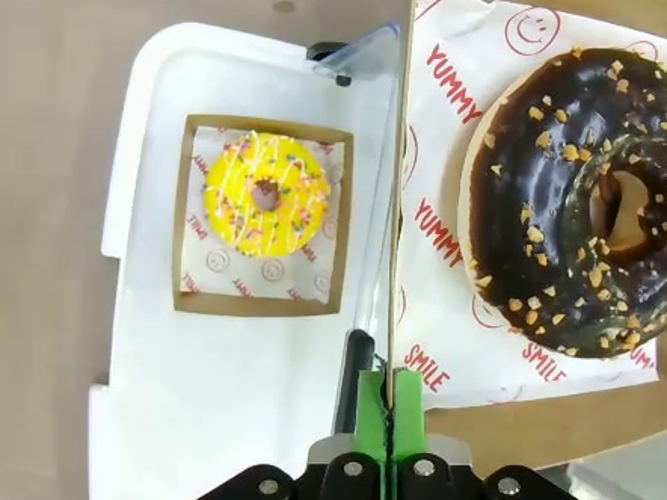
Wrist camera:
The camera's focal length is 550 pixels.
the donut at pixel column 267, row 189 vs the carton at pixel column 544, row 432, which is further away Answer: the donut
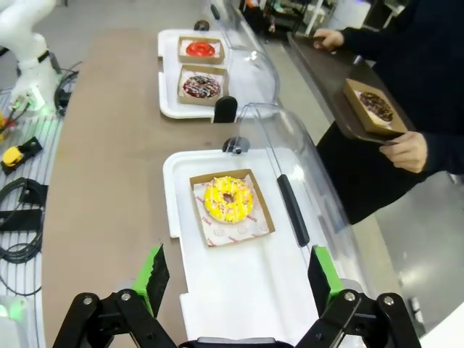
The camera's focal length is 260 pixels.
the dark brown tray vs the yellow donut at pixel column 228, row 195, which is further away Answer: the dark brown tray
